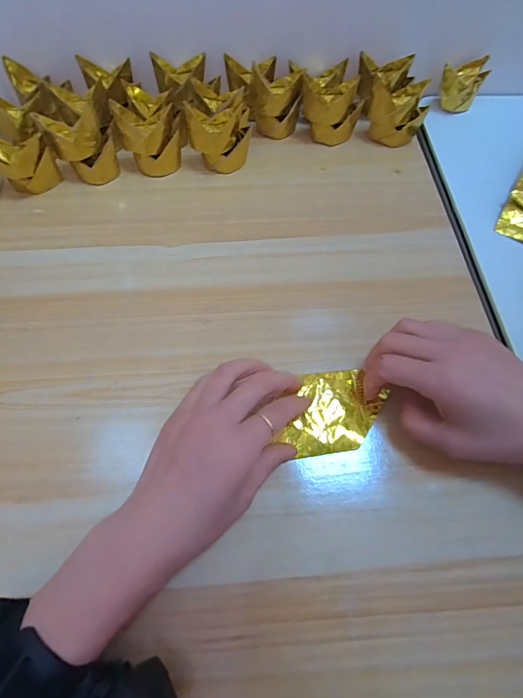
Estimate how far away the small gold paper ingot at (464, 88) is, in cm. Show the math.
Opposite edges: (488, 54), (442, 111)
Actual span ~ 8.2 cm
Apparent span = sqrt((488 - 442)**2 + (111 - 54)**2) = 73 px
Focal length ~ 390 px
Distance = focal length * actual span / apparent span = 390 * 8.2 / 73 = 43.8 cm
